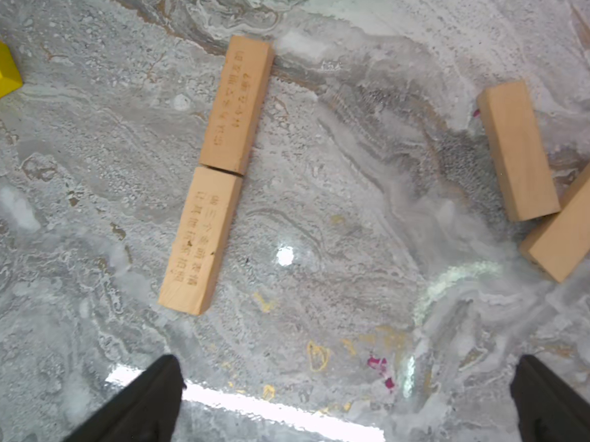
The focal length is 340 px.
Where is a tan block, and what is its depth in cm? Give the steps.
Location: (232, 124)
Opposite edges: (221, 169), (254, 40)
Span in the image = √((254 - 221)² + (169 - 40)²) = 133 px
Actual span ≈ 7.4 cm
Distance from the camera = focal length × actual span / span in the image = 340 × 7.4 / 133 = 18.9 cm
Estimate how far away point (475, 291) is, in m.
0.204
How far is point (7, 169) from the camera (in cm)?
21.1
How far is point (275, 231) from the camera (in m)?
0.207
